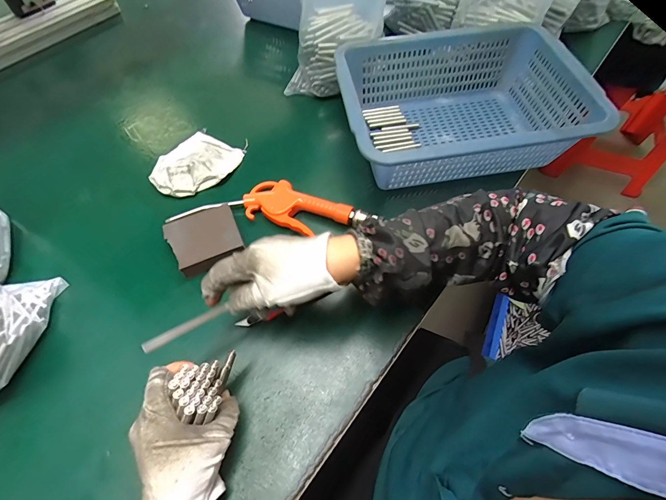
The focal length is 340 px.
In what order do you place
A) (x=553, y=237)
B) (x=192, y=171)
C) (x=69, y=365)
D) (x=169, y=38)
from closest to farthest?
(x=553, y=237) < (x=69, y=365) < (x=192, y=171) < (x=169, y=38)

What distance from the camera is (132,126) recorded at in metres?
0.556

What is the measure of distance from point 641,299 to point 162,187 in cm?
49.9

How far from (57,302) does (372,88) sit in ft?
1.660

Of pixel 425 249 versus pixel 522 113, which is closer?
pixel 425 249

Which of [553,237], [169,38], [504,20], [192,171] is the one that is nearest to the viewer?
[553,237]

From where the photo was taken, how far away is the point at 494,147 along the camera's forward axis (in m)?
0.369

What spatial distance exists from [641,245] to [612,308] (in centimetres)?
5.1

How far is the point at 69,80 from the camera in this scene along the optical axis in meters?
0.682

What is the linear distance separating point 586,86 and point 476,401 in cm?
39.9

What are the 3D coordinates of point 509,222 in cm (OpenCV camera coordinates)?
(15.3, -2.4, 29.3)

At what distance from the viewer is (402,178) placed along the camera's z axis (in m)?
0.426

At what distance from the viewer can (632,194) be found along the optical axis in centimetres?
159.4

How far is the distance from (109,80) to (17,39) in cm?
20.6

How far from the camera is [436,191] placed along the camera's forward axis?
45.9 cm

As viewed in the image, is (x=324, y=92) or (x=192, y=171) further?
(x=324, y=92)

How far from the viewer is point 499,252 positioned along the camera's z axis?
291mm

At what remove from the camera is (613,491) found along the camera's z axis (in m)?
0.159

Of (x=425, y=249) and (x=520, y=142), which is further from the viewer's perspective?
(x=520, y=142)

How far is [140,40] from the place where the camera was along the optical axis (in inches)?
27.13

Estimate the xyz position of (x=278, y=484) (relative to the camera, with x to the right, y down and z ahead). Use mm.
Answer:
(-48, 206, 297)

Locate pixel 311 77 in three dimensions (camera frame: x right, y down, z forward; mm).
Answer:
(-34, -276, 541)

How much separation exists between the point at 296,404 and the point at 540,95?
20.81 inches
